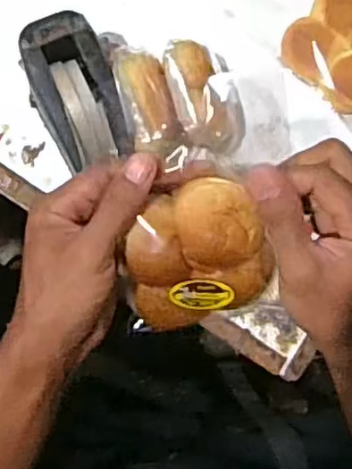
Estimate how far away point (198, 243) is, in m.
0.380
